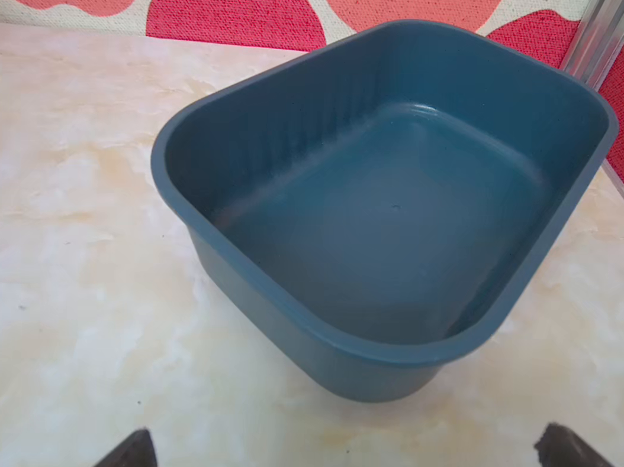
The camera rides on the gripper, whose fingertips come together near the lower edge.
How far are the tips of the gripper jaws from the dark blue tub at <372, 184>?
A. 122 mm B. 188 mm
B.
